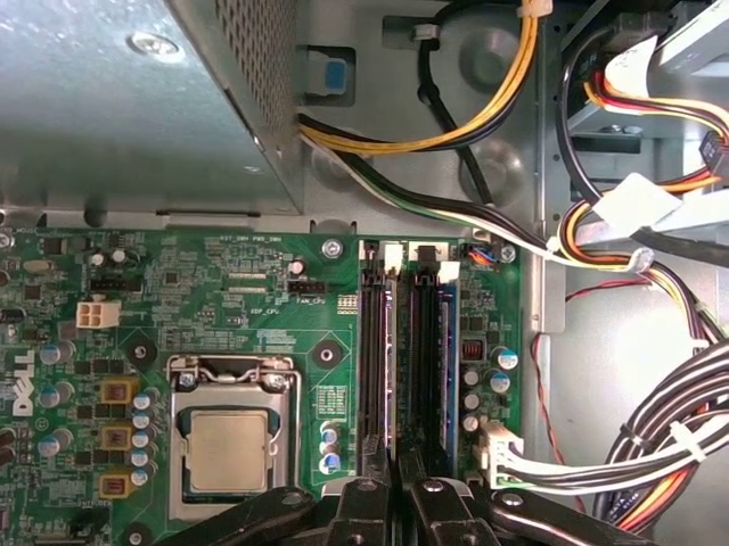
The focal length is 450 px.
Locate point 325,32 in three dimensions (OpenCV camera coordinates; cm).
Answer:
(-1.7, -11.0, 19.9)

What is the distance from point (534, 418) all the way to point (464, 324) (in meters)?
0.054

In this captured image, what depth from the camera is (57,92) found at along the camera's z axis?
7.2cm

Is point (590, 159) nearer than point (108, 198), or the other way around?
point (108, 198)

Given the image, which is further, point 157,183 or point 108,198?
point 108,198

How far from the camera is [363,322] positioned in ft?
0.565

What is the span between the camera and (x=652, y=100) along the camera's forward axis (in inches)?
5.05

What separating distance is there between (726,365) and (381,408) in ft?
0.368

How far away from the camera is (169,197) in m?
0.160

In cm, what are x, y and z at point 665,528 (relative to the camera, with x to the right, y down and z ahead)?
(14.3, 11.8, 21.1)

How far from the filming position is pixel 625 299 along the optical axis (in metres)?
0.205

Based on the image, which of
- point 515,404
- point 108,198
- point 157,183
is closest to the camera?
point 157,183

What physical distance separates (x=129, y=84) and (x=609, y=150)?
0.195 metres

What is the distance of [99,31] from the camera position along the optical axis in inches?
2.11

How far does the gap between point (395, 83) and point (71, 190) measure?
0.446ft

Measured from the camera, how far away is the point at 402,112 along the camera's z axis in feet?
0.655

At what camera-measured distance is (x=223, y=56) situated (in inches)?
2.68

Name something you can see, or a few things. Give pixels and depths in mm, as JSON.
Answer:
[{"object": "metal power supply box", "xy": [115, 102], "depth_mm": 76}, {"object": "green motherboard", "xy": [229, 296], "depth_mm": 185}, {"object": "silver processor socket", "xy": [229, 437], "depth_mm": 178}]
